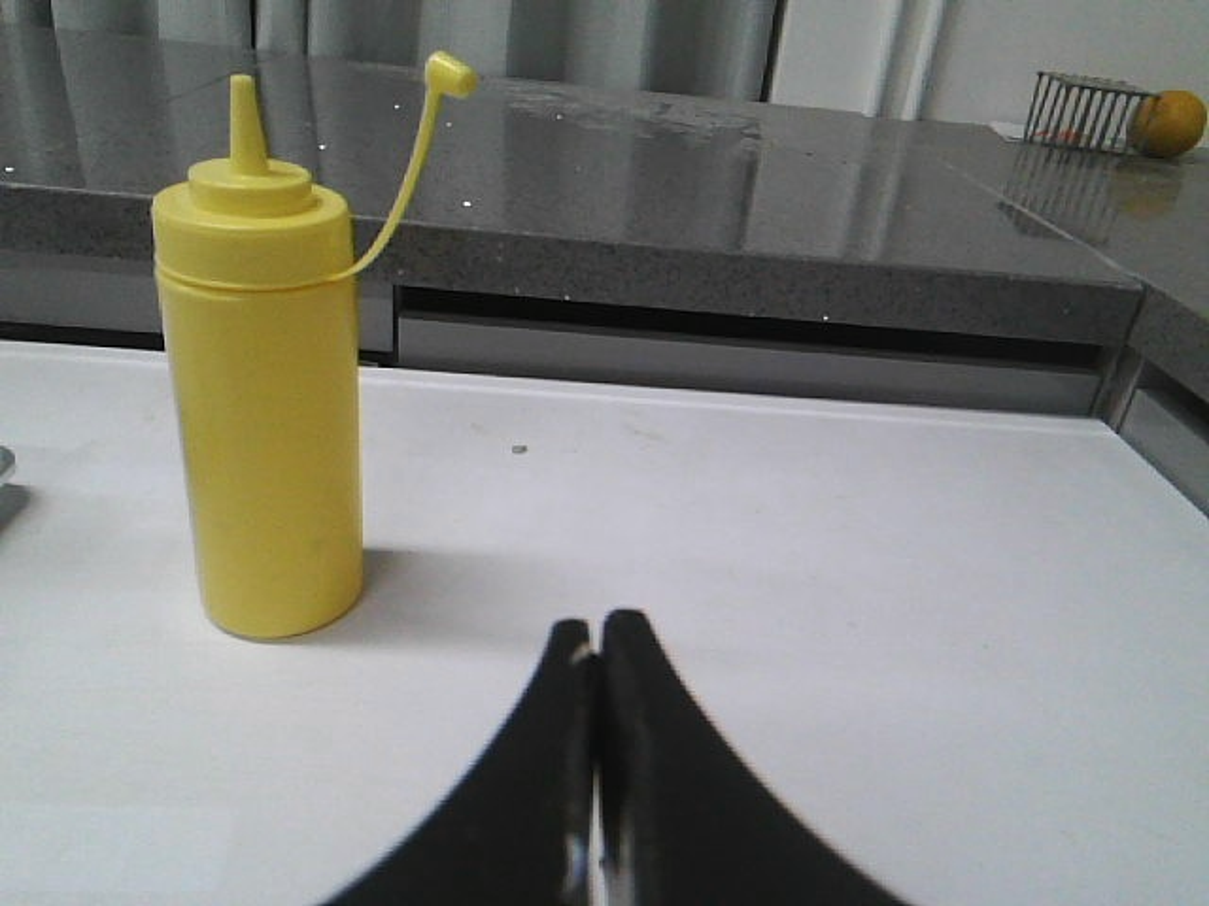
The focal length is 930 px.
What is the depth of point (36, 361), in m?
0.54
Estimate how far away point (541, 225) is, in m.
0.56
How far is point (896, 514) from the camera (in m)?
0.49
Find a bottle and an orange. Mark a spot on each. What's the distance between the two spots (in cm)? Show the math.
Bottle: at (254, 240), depth: about 28.6 cm
Orange: at (1168, 123), depth: about 98.7 cm
Offset across the image: about 75.3 cm
Depth offset = 98.7 - 28.6 = 70.1 cm
Distance = sqrt(offset across the image^2 + depth offset^2) = sqrt(75.3^2 + 70.1^2) = 102.9 cm
